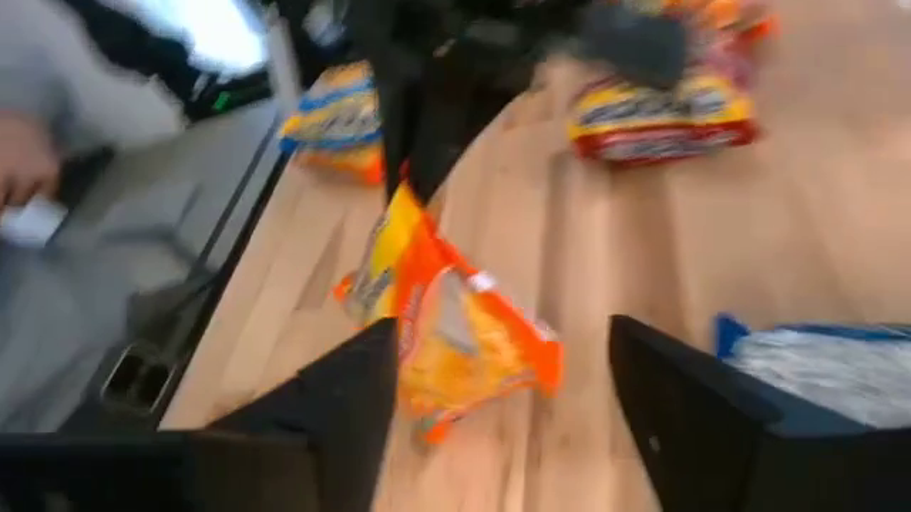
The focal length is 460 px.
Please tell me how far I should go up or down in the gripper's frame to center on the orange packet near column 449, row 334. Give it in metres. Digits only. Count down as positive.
0.04
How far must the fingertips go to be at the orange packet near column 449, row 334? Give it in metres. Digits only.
0.09
